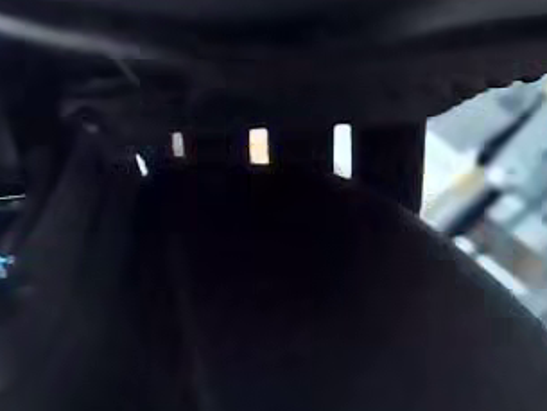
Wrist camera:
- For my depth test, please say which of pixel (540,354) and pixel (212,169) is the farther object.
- Pixel (212,169)
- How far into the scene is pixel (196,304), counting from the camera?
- 68 mm
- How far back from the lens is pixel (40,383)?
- 58 mm
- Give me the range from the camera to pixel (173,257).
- 73 mm
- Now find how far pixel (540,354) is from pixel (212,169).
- 51 mm
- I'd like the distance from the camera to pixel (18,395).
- 57 mm
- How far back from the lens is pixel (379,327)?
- 66 mm
